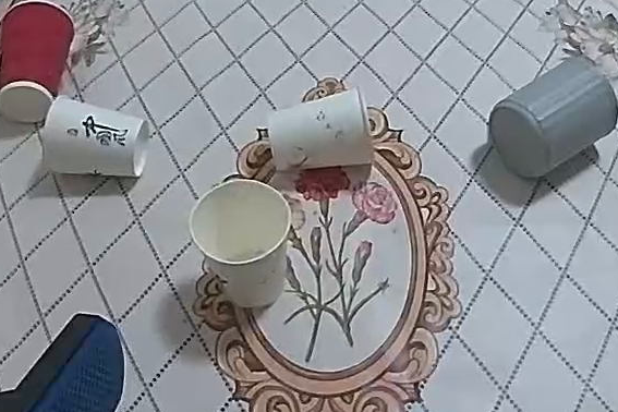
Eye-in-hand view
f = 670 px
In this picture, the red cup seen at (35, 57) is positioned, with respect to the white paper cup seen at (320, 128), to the left.
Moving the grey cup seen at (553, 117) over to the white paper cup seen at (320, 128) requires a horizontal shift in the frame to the left.
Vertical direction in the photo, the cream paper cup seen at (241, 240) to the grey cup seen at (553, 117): up.
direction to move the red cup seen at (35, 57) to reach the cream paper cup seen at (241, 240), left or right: right
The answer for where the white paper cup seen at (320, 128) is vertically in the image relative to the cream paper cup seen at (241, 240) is up.
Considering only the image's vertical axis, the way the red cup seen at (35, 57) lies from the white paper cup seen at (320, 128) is up.
